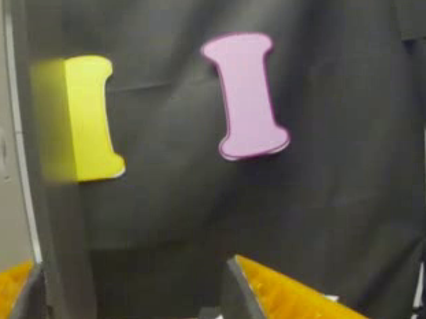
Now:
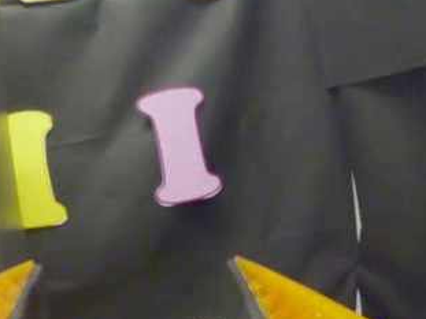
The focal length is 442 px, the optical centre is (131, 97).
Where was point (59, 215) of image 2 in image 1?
[116, 167]
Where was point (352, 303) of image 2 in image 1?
[411, 279]
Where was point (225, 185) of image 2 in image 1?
[293, 140]
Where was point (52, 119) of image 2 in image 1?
[112, 65]
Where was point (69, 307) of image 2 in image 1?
[122, 267]
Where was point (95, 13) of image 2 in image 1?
out of view
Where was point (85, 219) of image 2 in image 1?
[144, 172]
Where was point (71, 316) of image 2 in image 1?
[125, 278]
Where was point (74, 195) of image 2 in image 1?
[133, 145]
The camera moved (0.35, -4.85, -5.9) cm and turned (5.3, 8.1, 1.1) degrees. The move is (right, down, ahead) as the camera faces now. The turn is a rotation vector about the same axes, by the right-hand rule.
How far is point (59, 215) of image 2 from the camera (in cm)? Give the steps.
Same point in image 1: (116, 167)
Lens distortion: too large to triangulate
Depth ≈ 106.3 cm
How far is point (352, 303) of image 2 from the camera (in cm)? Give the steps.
Same point in image 1: (411, 279)
Lens distortion: too large to triangulate
Depth ≈ 103.5 cm
